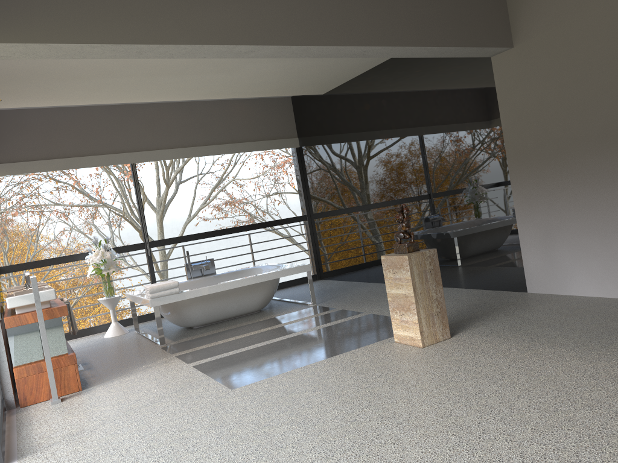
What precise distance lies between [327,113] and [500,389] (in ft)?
18.1

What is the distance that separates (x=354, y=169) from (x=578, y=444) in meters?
5.48

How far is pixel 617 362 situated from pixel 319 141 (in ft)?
18.6

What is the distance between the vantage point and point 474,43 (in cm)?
468

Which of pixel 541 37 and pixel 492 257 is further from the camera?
pixel 492 257

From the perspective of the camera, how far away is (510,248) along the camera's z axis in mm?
5318

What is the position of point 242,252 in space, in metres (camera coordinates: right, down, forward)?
(-1.20, 0.49, 9.76)

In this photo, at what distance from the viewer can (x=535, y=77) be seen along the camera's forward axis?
4.78 metres

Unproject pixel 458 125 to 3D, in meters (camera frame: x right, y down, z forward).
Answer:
(1.58, -1.07, 5.65)

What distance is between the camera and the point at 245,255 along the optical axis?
9.79 metres

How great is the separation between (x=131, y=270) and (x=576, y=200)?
6.70 metres

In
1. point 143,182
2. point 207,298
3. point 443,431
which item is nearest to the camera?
point 443,431

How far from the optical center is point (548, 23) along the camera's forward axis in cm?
460

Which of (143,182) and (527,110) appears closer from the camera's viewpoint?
(527,110)

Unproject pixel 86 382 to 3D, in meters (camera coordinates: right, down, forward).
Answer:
(-1.91, 1.34, 4.59)

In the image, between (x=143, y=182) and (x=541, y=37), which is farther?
(x=143, y=182)

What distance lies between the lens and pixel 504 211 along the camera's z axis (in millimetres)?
5316

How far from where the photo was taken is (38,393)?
419cm

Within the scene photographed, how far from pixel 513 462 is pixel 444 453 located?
0.29 meters

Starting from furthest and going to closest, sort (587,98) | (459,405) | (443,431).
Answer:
(587,98) > (459,405) > (443,431)

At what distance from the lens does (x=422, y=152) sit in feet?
20.3

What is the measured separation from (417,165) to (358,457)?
439cm

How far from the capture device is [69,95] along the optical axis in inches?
226
